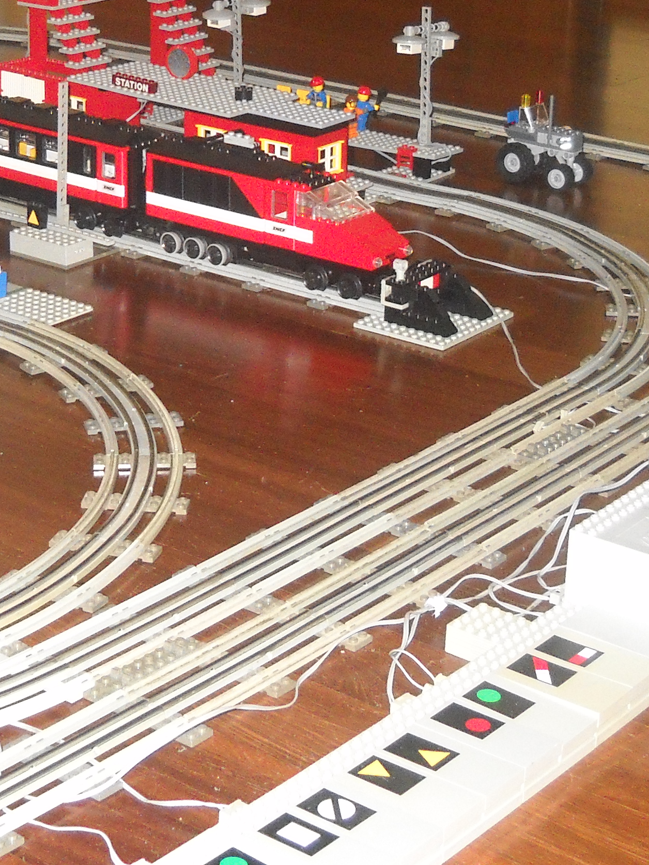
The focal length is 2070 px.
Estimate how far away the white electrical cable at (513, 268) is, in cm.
171.4
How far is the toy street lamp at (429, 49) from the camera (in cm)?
195.2
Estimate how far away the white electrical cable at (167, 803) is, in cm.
96.1
